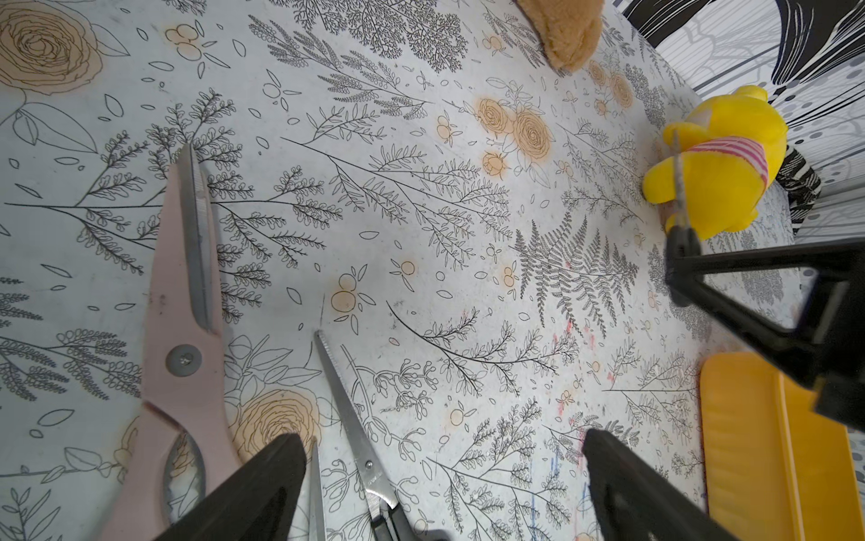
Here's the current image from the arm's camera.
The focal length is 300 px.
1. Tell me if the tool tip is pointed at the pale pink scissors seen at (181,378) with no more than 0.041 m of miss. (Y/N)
N
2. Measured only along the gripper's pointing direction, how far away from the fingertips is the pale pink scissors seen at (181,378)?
3 cm
